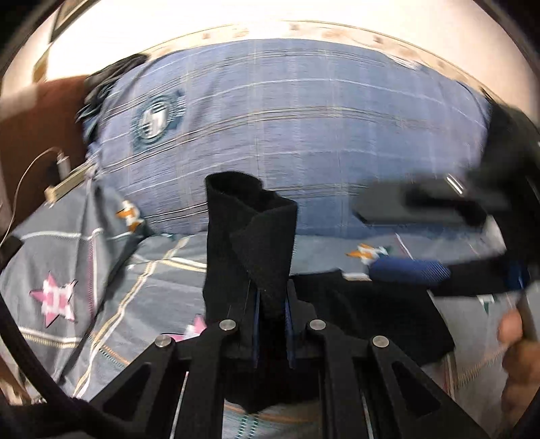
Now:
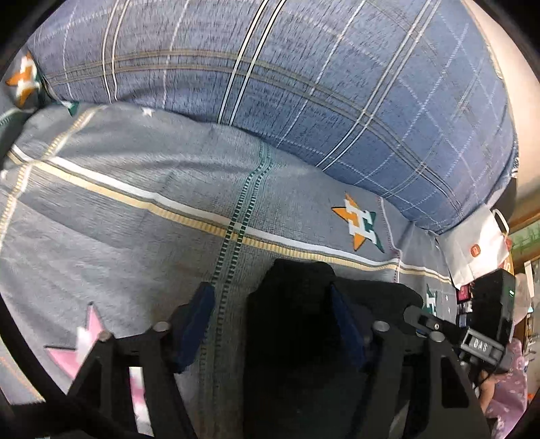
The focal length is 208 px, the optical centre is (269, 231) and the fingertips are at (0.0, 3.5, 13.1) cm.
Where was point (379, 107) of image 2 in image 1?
[343, 177]
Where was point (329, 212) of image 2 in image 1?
[344, 256]
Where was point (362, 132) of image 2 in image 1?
[348, 198]
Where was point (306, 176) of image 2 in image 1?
[322, 242]
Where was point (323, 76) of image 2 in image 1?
[303, 180]
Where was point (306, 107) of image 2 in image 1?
[304, 202]
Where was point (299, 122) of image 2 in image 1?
[305, 213]
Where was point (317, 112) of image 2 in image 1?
[312, 202]
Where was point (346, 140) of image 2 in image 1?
[340, 209]
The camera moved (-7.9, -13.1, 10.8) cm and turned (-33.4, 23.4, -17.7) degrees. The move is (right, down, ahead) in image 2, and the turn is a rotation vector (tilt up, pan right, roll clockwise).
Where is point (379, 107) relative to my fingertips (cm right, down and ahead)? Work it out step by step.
Match in image 1: (343, 177)
Lens distortion: too large to triangulate
Depth ≈ 21.7 cm
Right of the camera ≈ 15.0 cm
Down from the camera ≈ -17.0 cm
Offset = (right, down, depth) - fingertips = (15.0, -17.0, 21.7) - (0.0, 3.5, 13.1) = (15.0, -20.5, 8.6) cm
Is that point where the fingertips would close? no
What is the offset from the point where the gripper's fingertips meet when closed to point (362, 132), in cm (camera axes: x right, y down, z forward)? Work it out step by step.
Match in image 1: (348, 198)
Lens distortion: too large to triangulate
Depth ≈ 25.1 cm
Right of the camera ≈ 13.4 cm
Down from the camera ≈ -14.3 cm
Offset = (right, down, depth) - fingertips = (13.4, -14.3, 25.1) - (0.0, 3.5, 13.1) = (13.4, -17.8, 12.0) cm
Is that point where the fingertips would close? no
